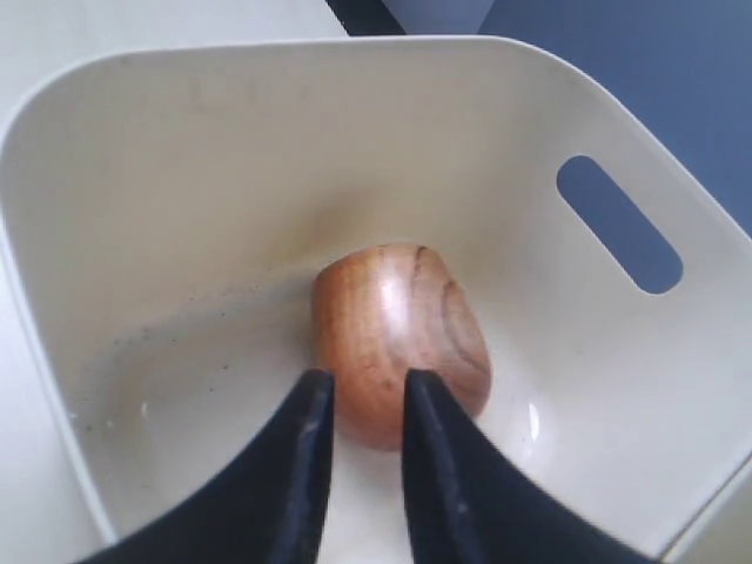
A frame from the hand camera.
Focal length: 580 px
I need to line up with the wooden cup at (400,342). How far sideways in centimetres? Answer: Right by 1.3 cm.
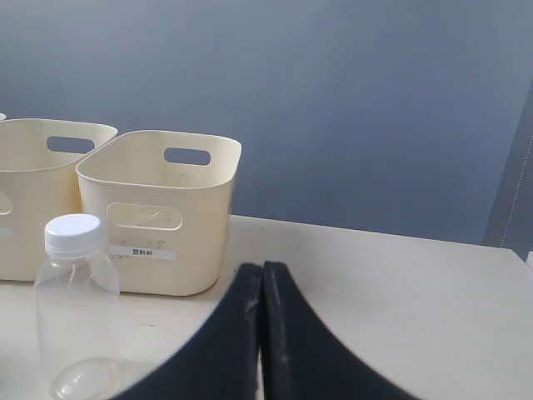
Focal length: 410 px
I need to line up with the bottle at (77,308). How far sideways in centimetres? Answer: Left by 13.5 cm.
